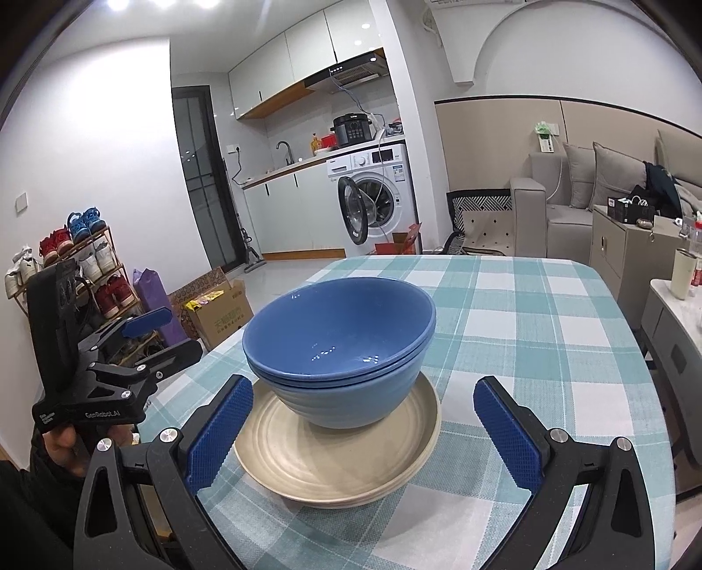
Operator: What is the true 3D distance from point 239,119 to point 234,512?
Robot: 324.7 cm
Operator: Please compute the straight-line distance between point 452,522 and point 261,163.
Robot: 324.5 cm
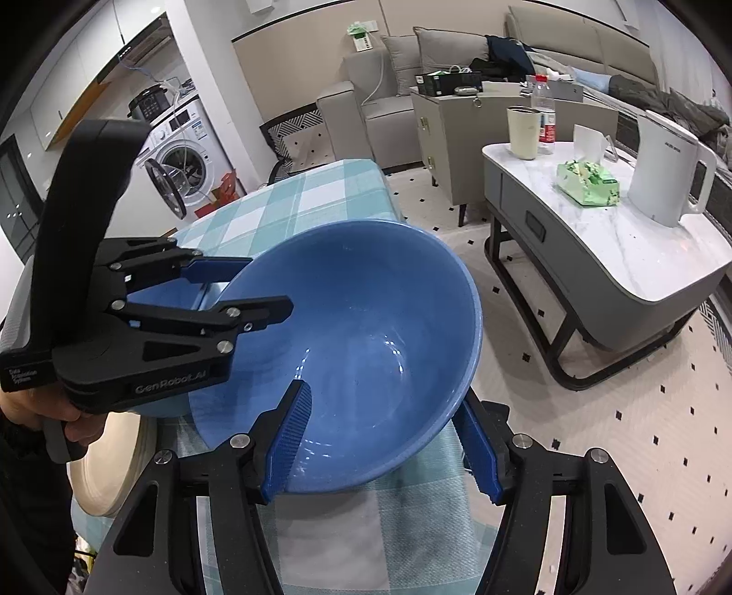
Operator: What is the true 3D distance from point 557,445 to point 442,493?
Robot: 51.9 cm
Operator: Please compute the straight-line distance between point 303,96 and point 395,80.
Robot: 66.6 cm
